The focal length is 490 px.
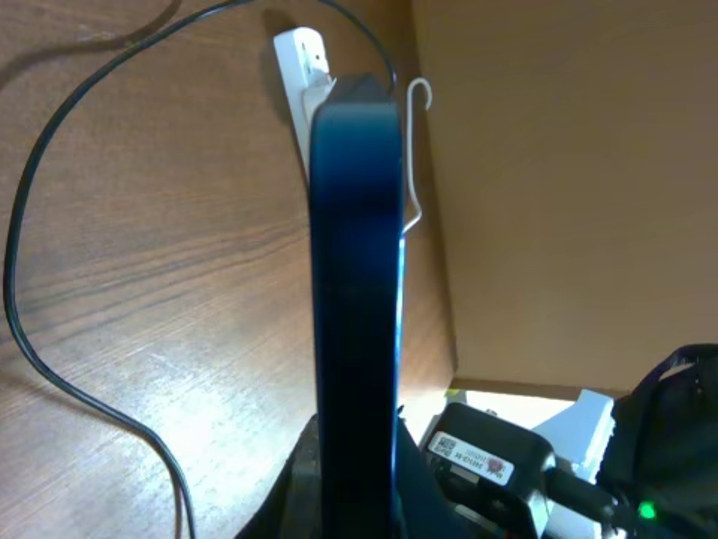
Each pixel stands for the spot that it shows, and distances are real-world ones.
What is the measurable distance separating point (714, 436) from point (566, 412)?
0.075m

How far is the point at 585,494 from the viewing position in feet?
0.546

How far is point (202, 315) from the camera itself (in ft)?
1.191

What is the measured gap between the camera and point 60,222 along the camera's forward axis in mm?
270

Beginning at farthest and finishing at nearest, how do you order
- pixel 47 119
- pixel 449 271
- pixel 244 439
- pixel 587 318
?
1. pixel 449 271
2. pixel 587 318
3. pixel 244 439
4. pixel 47 119

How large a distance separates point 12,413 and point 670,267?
2.885ft

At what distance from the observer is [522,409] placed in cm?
94.7

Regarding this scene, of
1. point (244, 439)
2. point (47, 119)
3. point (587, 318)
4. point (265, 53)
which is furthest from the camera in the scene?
point (587, 318)

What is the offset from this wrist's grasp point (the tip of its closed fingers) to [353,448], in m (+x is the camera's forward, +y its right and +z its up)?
(-0.031, 0.000, 0.010)

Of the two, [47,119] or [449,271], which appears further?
[449,271]

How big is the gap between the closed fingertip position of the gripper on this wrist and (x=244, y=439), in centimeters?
33.3

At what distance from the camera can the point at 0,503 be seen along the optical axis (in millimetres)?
236

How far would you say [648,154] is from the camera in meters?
0.761

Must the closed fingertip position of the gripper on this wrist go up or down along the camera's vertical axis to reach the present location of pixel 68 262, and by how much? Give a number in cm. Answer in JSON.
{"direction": "up", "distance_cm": 3.8}

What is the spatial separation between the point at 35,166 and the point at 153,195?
78mm

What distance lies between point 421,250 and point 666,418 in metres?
0.603

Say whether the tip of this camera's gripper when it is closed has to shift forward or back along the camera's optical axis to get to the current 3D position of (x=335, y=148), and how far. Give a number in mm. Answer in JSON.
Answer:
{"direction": "back", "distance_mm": 41}

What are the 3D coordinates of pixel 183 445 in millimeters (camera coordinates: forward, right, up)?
(339, -123, -123)

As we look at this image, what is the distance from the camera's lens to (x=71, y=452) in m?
0.268

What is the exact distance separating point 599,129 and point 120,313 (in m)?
0.765

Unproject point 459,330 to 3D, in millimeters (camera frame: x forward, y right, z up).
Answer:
(969, 201, -121)

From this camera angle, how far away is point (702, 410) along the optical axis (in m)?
0.208

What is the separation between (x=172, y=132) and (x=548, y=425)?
0.305 meters

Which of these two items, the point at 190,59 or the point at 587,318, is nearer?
the point at 190,59

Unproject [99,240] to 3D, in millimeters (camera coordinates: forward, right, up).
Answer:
(290, -156, 18)

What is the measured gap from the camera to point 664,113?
73.9 centimetres

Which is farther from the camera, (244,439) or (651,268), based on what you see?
(651,268)
